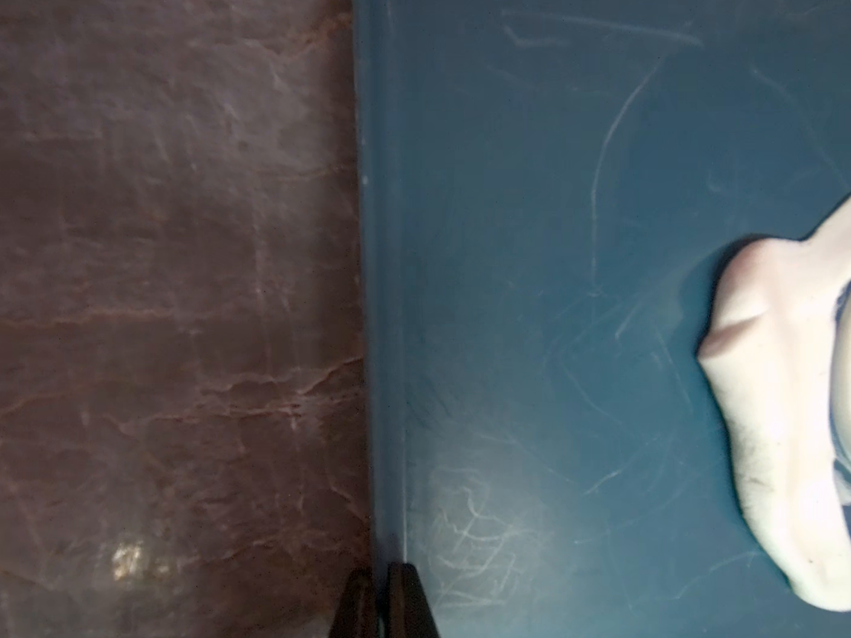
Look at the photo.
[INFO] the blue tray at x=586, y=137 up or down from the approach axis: up
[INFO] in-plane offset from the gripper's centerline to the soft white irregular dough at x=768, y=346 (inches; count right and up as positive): 3.8, 1.7
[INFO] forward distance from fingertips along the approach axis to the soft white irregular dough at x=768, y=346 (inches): 1.1
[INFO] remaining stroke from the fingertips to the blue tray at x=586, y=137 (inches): 1.6
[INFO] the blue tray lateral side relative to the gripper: right
